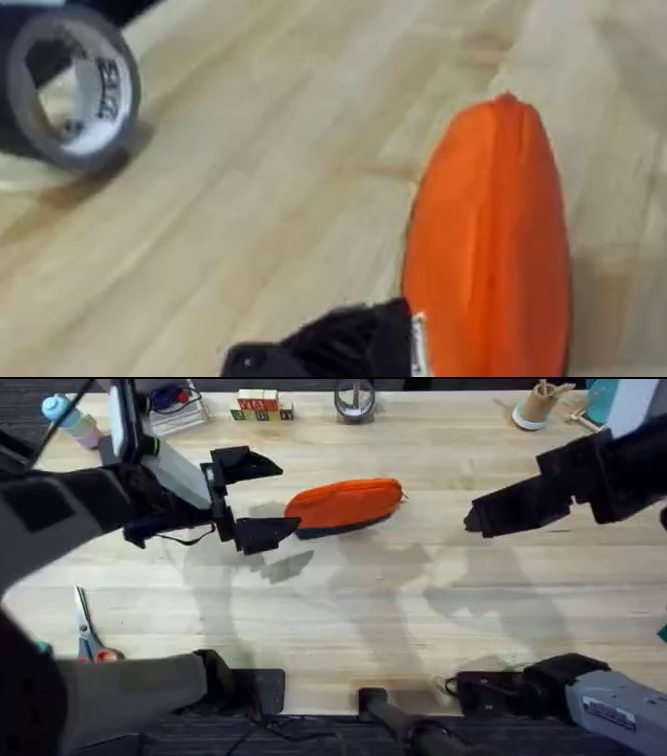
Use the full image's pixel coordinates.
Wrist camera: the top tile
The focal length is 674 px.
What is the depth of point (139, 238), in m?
0.41
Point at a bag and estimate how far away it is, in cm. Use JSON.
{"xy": [487, 344], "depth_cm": 24.8}
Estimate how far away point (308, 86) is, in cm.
51.6
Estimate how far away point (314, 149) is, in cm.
46.4
